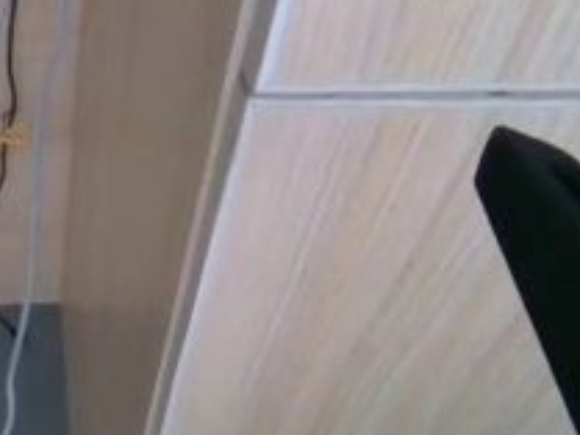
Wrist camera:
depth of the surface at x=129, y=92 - 0.57 m
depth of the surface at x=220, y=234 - 0.40 m
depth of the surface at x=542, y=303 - 0.13 m
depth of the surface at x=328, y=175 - 0.40 m
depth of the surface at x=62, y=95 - 0.89 m
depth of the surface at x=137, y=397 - 0.56 m
